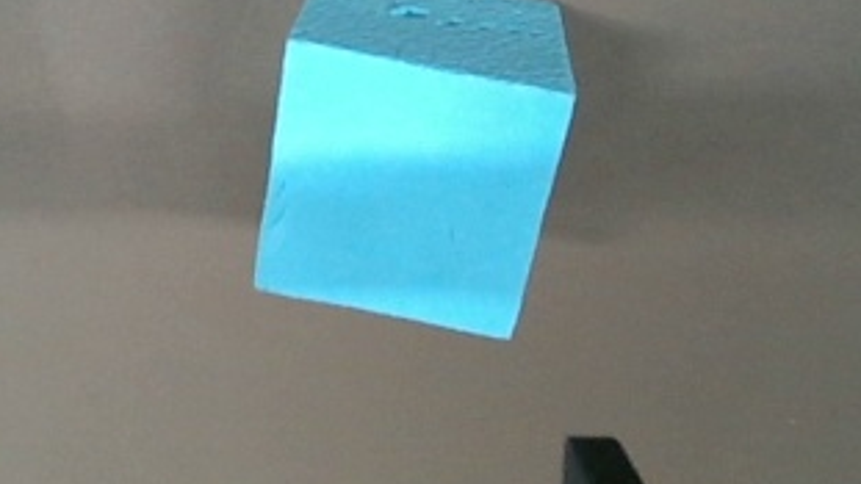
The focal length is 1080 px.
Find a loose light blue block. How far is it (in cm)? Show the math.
Location: (416, 186)
Endpoints: (274, 124), (554, 175)
Apparent span = sqrt((554 - 274)^2 + (175 - 124)^2) = 285 px
True span ≈ 5.9 cm
Distance from the camera = focal length * true span / apparent span = 1080 * 5.9 / 285 = 22.4 cm
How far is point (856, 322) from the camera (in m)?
0.294
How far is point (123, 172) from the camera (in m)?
0.299
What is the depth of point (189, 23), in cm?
28.0
